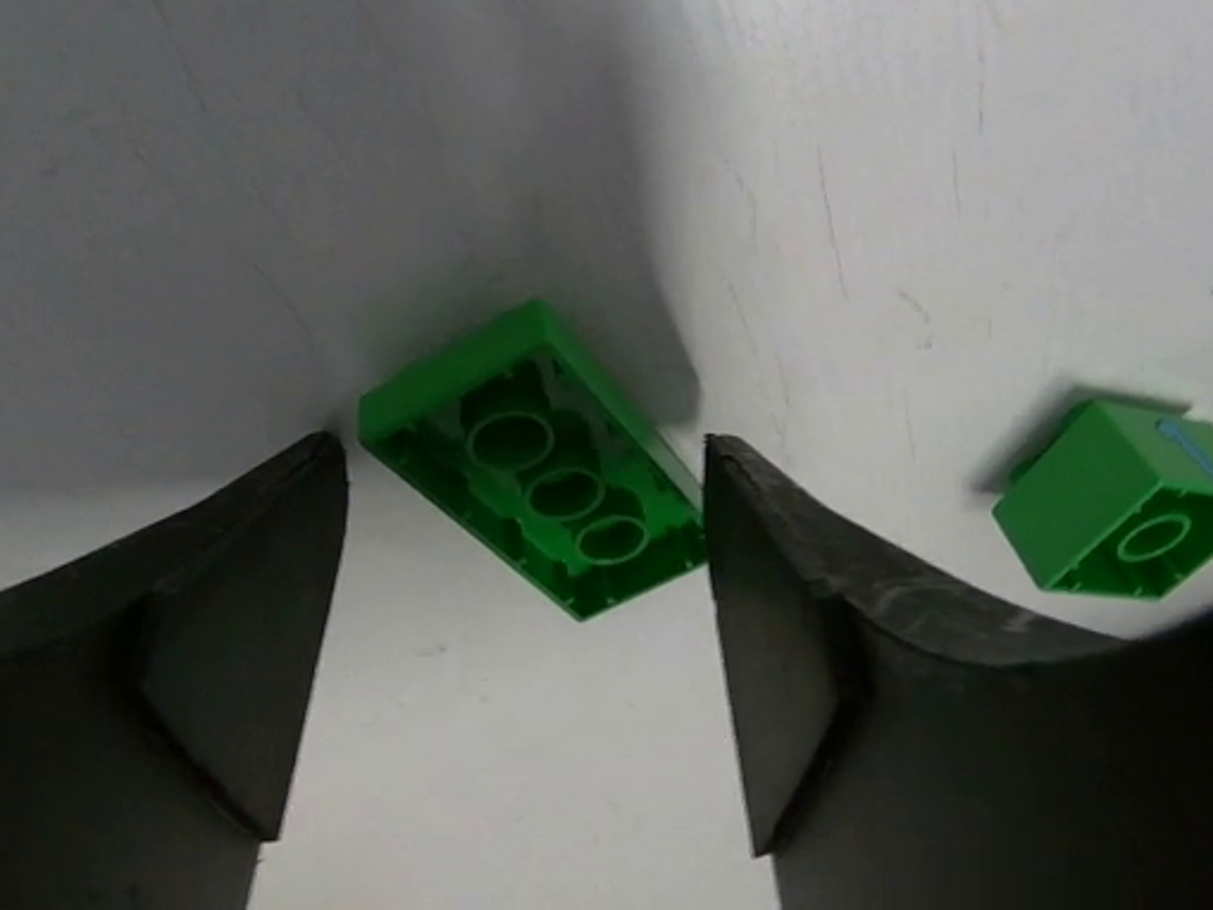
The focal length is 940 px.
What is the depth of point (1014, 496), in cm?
17.9
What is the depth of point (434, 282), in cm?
13.0
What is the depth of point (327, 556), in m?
0.133
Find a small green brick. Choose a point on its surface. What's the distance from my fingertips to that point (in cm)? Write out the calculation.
Where the fingertips would meet: at (520, 452), depth ~ 14.9 cm
Small green brick: at (1135, 510), depth ~ 15.7 cm
Forward = object depth - fingertip depth = 15.7 - 14.9 = 0.8 cm
Right of the fingertips ~ 10.4 cm
Down from the fingertips ~ 1.1 cm
Distance = sqrt(forward**2 + right**2 + down**2) = sqrt(0.8**2 + 10.4**2 + 1.1**2) = 10.5 cm
